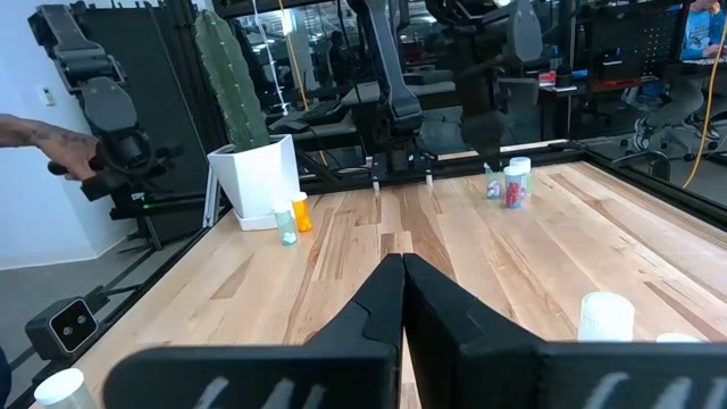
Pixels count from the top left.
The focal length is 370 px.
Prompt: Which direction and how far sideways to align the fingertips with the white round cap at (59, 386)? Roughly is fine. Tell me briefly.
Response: About 23 cm to the left, I think.

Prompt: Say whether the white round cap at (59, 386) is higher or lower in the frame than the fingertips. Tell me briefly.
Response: In the frame, the white round cap at (59, 386) appears lower than the fingertips.

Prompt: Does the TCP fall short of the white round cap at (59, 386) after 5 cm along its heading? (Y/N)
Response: Y

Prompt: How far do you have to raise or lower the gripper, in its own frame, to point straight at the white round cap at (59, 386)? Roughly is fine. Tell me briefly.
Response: Looks like 15 cm down.

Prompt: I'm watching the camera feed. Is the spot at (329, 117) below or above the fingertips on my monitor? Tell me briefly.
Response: The spot at (329, 117) appears above the fingertips in the image.

